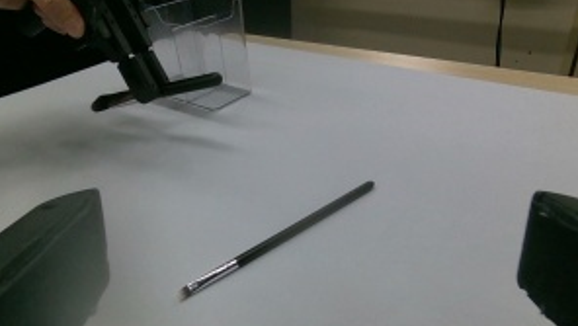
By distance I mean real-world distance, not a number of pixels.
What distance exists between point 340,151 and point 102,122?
0.255 meters

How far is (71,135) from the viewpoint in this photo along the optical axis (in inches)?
16.24

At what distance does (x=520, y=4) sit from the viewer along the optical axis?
1347 millimetres

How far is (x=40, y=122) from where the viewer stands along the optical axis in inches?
17.63

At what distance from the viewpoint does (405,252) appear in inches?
9.52

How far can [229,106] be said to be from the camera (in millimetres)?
439

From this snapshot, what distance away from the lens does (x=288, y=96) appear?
449 mm

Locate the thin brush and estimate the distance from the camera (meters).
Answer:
(289, 235), 0.260 meters

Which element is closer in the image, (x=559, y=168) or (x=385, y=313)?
(x=385, y=313)

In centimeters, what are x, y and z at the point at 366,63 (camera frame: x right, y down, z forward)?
(9.1, -11.9, 51.3)

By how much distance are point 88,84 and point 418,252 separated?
0.470m

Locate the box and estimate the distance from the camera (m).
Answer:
(202, 41), 0.397 m

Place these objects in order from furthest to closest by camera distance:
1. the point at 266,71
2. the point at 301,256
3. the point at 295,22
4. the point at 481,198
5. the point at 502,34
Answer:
1. the point at 295,22
2. the point at 502,34
3. the point at 266,71
4. the point at 481,198
5. the point at 301,256

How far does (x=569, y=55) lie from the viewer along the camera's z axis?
134.0 cm

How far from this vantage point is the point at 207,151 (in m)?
0.362

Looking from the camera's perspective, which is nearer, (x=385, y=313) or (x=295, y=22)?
(x=385, y=313)

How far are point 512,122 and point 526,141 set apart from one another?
3.3 centimetres

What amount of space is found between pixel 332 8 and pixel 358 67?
130.8 centimetres

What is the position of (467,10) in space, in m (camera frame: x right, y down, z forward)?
(0.590, -0.504, 1.436)
